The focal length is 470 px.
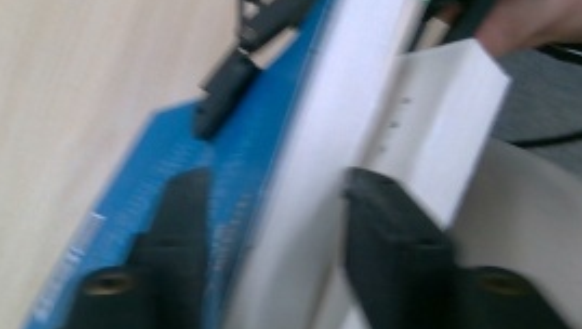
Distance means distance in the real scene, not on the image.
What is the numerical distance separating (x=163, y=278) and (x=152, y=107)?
11.50 inches

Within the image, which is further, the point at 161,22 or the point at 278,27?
the point at 161,22

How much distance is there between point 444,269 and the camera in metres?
0.076

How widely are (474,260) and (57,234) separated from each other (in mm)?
328

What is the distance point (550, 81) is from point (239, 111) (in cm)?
118.7

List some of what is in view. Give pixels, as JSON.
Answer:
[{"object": "blue cover", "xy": [252, 150]}]

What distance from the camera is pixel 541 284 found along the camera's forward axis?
39.5cm

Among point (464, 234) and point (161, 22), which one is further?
point (464, 234)

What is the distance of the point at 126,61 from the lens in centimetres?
35.4

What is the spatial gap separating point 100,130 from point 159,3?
118 mm

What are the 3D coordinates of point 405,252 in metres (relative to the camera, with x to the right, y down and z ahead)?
(0.018, 0.014, 0.076)

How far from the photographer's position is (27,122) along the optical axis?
0.329 meters

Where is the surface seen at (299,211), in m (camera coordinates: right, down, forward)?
(0.002, 0.013, 0.132)

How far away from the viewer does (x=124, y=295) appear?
64 millimetres

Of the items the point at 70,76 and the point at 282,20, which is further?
the point at 70,76

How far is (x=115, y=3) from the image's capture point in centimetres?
36.9

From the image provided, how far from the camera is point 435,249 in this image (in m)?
0.076

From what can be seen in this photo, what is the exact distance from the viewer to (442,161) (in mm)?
150
